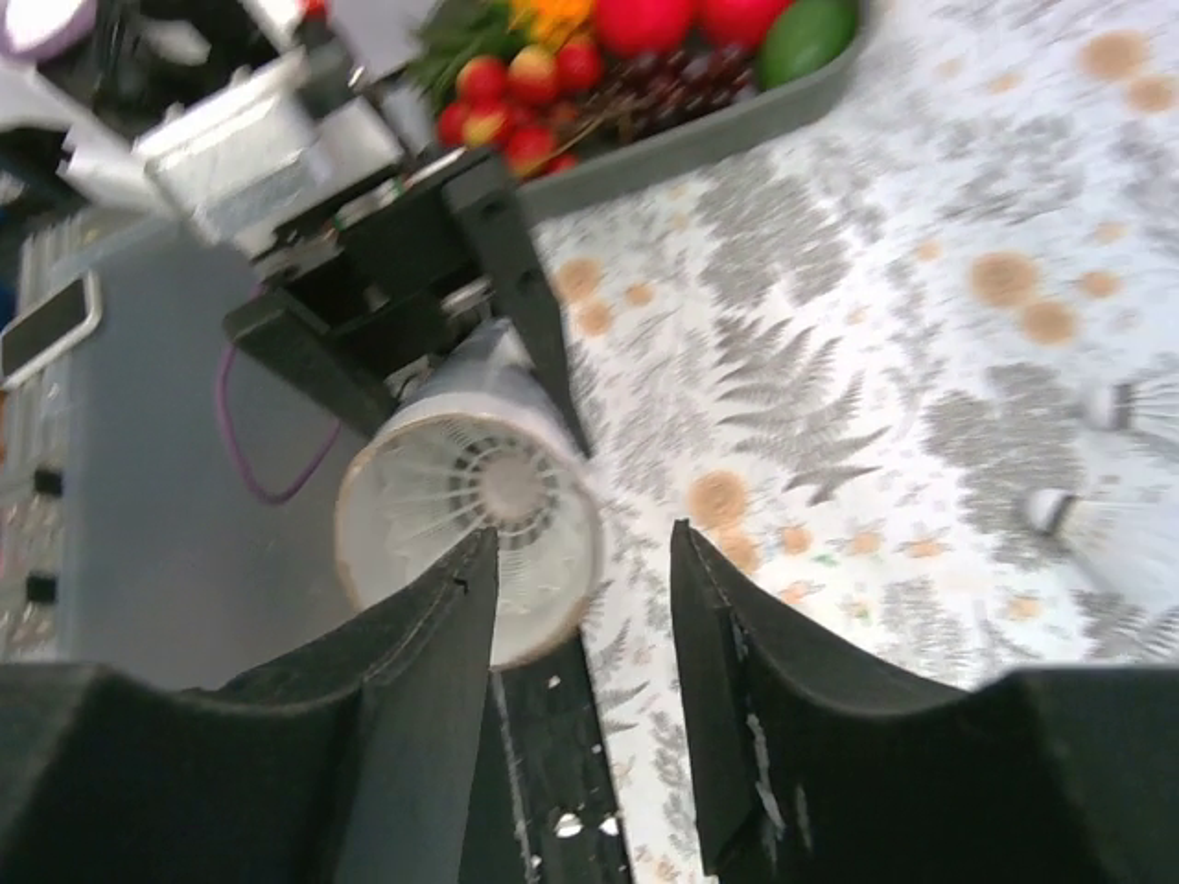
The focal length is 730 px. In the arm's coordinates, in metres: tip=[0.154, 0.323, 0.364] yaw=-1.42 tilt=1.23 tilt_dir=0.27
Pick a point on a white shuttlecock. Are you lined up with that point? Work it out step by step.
White shuttlecock: at (1124, 542)
Spot straight below the gripper: (761, 653)
Gap right in the picture ≈ 0.211 m
Gap up in the picture ≈ 0.057 m
Picture right, in the arm's axes = (cos(yaw), sin(yaw)) = (cos(-1.42), sin(-1.42)) = (0.150, -0.989)
Picture up, in the arm's axes = (-sin(yaw), cos(yaw)) = (0.989, 0.150)
Move = gap right × picture right + gap up × picture up = 0.211 × (0.150, -0.989) + 0.057 × (0.989, 0.150) = (0.088, -0.200) m
Goal = tip + move = (0.154, 0.323) + (0.088, -0.200) = (0.242, 0.123) m
Length of the move = √(0.088² + (-0.200)²) = 0.219 m
Lined up (within 0.02 m)? 0.219 ≥ 0.02, so no
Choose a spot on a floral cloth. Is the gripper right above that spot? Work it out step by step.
Floral cloth: at (840, 332)
Spot straight below the gripper: (761, 653)
Gap right in the picture ≈ 0.071 m
Gap up in the picture ≈ 0.213 m
Picture right, in the arm's axes = (cos(yaw), sin(yaw)) = (cos(-1.42), sin(-1.42)) = (0.150, -0.989)
Picture up, in the arm's axes = (-sin(yaw), cos(yaw)) = (0.989, 0.150)
Move = gap right × picture right + gap up × picture up = 0.071 × (0.150, -0.989) + 0.213 × (0.989, 0.150) = (0.221, -0.038) m
Goal = tip + move = (0.154, 0.323) + (0.221, -0.038) = (0.375, 0.285) m
Length of the move = √(0.221² + (-0.038)²) = 0.224 m
Lined up (within 0.02 m)? 0.224 ≥ 0.02, so no
